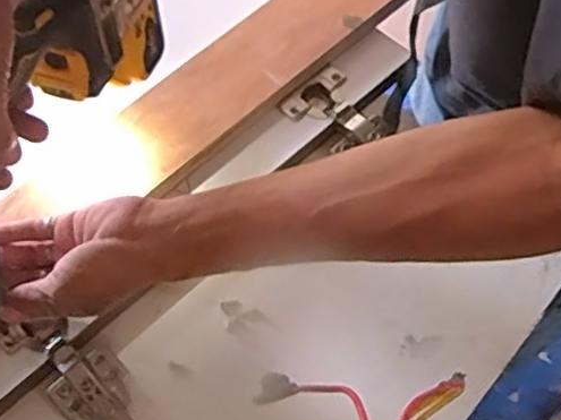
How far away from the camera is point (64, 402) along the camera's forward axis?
1.578ft

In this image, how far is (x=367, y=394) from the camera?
478 millimetres

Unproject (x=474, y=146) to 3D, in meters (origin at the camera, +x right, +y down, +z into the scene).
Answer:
(0.097, -0.032, 0.344)

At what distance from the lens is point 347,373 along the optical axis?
491 millimetres

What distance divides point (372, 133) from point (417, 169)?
0.195 m

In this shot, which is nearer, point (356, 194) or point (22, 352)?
point (356, 194)

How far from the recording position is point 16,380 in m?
0.486

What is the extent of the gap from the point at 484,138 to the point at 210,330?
10.07 inches

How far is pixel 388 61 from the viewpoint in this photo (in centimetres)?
57.3

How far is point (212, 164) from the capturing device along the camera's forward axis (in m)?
0.548

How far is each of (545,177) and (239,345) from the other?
26.4 cm

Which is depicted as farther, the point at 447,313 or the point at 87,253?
the point at 447,313

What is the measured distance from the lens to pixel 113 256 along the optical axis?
41.9 cm

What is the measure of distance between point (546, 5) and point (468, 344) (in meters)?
0.284

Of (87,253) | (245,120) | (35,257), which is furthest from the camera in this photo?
(245,120)

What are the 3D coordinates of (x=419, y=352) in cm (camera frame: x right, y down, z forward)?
(10.0, 10.3, 49.0)

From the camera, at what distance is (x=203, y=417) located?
19.20 inches

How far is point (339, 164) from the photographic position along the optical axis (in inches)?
14.85

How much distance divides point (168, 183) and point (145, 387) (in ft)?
0.514

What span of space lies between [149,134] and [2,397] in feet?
0.748

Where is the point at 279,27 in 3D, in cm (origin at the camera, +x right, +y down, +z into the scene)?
(-0.1, -15.8, 59.2)

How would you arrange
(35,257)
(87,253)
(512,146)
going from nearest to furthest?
(512,146), (87,253), (35,257)
